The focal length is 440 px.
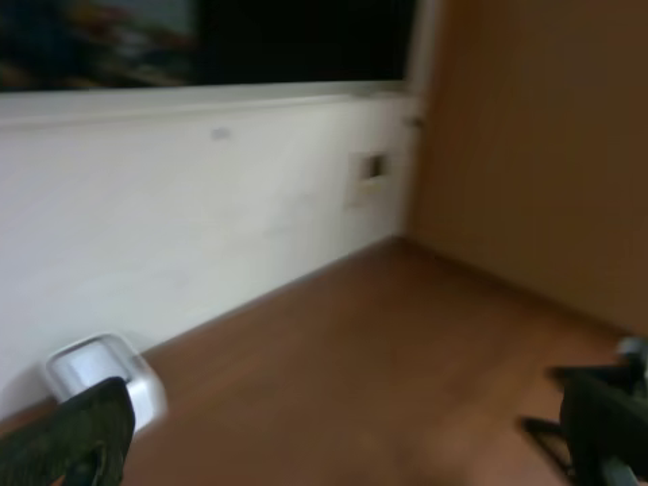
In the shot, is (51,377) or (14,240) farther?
(51,377)

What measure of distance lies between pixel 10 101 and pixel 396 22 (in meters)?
0.722

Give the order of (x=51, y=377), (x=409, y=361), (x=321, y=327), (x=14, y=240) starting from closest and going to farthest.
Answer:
(x=14, y=240), (x=51, y=377), (x=409, y=361), (x=321, y=327)

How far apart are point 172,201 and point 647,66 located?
2.702 ft

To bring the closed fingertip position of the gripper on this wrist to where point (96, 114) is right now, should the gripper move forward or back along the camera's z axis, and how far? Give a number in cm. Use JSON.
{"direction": "forward", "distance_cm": 43.2}

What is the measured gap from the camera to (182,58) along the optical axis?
635 mm

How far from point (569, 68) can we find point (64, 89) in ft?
2.746

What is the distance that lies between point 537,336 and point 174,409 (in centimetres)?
65.4

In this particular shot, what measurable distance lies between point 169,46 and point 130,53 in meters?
0.056

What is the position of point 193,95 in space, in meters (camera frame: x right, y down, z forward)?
(-0.185, -0.211, 0.636)

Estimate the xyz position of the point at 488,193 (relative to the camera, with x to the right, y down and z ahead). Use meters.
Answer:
(0.380, -0.114, 0.991)

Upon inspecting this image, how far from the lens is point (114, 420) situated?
91 mm

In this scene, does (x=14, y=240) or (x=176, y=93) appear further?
(x=176, y=93)

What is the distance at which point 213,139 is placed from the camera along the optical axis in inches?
25.65

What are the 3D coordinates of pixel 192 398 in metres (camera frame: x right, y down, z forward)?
(-0.188, 0.224, 0.639)

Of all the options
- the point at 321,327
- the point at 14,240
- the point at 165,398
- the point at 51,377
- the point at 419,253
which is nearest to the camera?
the point at 14,240

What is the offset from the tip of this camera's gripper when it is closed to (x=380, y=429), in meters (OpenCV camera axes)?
(0.074, 0.227, 0.511)

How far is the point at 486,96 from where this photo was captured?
923mm

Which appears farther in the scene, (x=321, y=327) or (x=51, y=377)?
(x=321, y=327)

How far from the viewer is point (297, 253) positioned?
2.902 feet

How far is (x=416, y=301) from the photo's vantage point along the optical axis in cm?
90.7

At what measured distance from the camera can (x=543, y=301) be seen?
3.088 feet

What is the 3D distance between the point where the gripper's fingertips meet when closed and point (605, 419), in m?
0.050

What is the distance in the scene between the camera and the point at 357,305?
881 millimetres

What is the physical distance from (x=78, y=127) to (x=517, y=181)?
819mm

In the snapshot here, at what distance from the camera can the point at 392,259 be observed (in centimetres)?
107.1

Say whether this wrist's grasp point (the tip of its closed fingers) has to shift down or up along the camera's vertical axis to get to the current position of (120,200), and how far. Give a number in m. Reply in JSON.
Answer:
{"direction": "up", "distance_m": 0.089}
